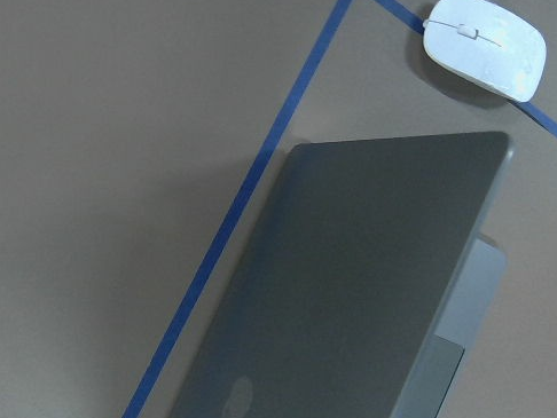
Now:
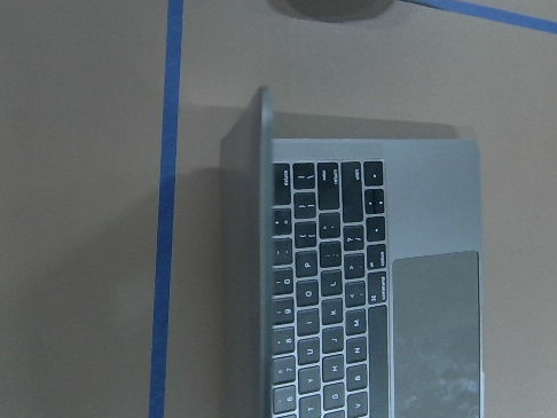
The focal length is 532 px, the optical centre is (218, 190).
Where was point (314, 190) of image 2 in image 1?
moved
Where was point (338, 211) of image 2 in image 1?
moved
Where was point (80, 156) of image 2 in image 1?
[204, 112]
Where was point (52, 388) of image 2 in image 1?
[96, 288]
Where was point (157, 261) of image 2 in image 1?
[223, 226]
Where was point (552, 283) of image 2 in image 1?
[534, 403]
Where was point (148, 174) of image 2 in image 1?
[248, 152]
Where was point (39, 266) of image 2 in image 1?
[132, 185]
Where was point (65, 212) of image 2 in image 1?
[172, 152]
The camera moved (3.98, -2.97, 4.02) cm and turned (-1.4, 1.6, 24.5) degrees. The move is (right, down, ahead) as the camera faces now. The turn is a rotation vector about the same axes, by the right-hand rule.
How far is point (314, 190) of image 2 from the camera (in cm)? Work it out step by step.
Same point in image 1: it moved, so can't triangulate
Depth by eye ≈ 32.2 cm
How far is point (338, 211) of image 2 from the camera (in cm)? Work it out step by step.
Same point in image 1: it moved, so can't triangulate
Depth by eye ≈ 32.8 cm
